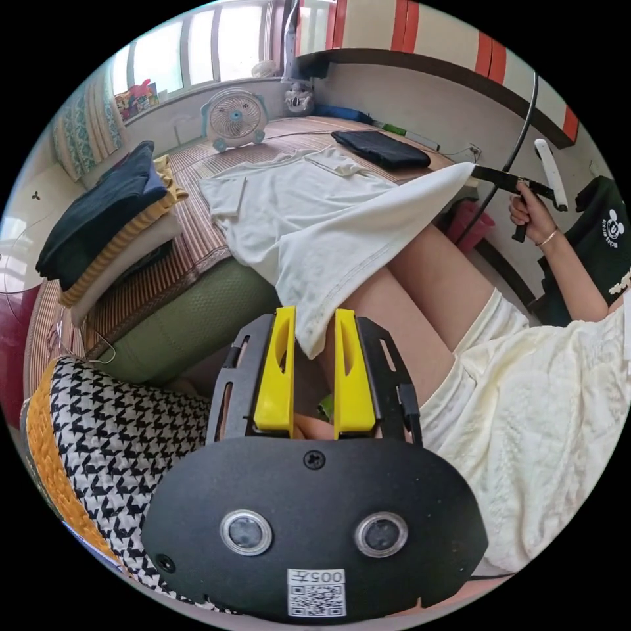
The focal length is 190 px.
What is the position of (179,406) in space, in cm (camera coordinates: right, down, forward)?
(-29.8, 18.8, 30.8)

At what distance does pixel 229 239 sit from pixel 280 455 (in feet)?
1.151

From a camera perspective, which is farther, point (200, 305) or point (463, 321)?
point (200, 305)

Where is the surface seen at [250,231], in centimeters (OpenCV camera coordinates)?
(-13.1, -17.4, 32.5)

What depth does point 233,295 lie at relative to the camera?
30.6 centimetres

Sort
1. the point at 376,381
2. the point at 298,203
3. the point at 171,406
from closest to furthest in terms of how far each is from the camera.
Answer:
1. the point at 376,381
2. the point at 171,406
3. the point at 298,203

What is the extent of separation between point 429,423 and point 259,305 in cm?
32.3

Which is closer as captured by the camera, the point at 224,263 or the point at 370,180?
the point at 224,263

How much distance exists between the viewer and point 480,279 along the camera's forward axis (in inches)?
9.33

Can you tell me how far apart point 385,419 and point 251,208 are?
1.447 ft

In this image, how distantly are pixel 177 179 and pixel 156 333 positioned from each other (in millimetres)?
624

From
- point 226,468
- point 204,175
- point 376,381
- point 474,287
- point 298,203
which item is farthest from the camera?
point 204,175

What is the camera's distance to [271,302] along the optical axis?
0.354 metres

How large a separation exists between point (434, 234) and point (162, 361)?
545mm

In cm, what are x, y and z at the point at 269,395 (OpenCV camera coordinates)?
(-1.9, 3.1, 7.0)

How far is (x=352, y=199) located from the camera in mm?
388

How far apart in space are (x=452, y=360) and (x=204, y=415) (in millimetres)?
526

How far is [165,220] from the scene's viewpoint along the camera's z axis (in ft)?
0.765

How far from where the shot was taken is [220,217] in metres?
0.324

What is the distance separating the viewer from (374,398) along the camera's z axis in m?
0.070

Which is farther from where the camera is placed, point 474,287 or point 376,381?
point 474,287

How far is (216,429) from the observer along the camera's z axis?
0.188 ft

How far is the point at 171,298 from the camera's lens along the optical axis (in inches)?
10.63
